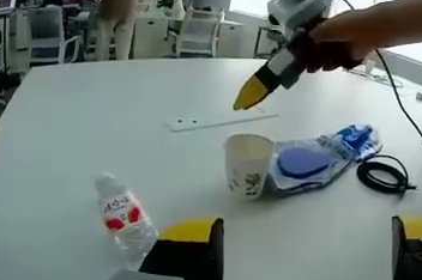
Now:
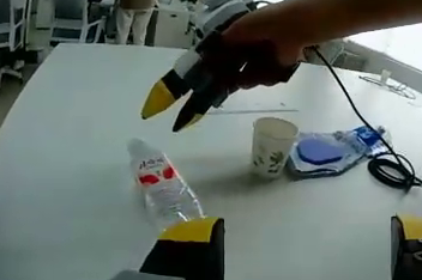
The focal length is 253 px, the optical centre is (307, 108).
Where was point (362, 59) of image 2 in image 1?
hidden
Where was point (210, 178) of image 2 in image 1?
[185, 207]
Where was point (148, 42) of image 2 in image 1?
[130, 53]
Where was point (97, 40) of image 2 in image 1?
[76, 56]
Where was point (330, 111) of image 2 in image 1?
[314, 112]
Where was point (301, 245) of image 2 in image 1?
[287, 277]
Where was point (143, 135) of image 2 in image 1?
[113, 165]
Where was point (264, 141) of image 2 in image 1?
[237, 164]
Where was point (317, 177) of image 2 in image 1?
[301, 193]
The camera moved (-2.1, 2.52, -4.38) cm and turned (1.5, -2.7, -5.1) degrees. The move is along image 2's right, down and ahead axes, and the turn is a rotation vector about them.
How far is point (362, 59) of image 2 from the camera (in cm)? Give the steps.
In image 1: hidden, so can't triangulate
Depth ≈ 286.2 cm
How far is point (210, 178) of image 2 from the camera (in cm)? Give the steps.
In image 1: (185, 207)
Lens distortion: too large to triangulate
Depth ≈ 33.6 cm
